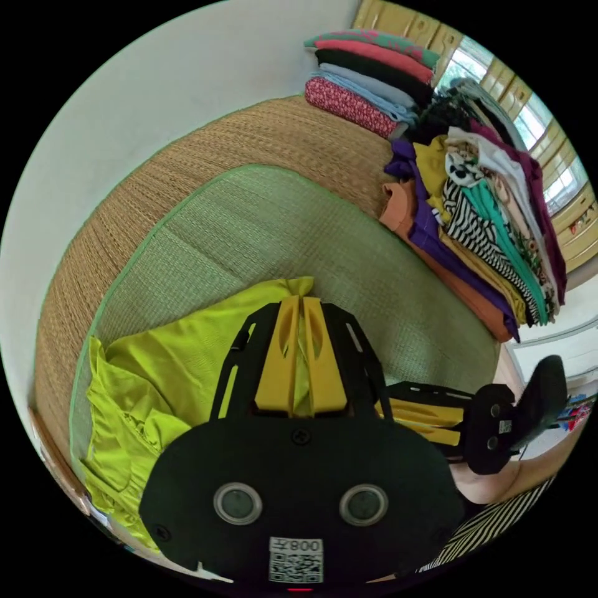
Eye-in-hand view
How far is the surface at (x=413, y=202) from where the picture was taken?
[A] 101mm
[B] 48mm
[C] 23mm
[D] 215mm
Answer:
[D] 215mm
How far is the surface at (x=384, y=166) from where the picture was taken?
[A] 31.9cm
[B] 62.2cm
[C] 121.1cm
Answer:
[A] 31.9cm
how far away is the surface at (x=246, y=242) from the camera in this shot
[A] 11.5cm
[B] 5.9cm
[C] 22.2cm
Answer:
[C] 22.2cm
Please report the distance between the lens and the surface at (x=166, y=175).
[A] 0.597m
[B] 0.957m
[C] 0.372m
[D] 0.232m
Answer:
[D] 0.232m
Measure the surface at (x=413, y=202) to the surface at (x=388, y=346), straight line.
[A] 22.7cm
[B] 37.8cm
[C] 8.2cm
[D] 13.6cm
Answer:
[A] 22.7cm
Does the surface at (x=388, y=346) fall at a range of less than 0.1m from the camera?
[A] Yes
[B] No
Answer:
[B] No
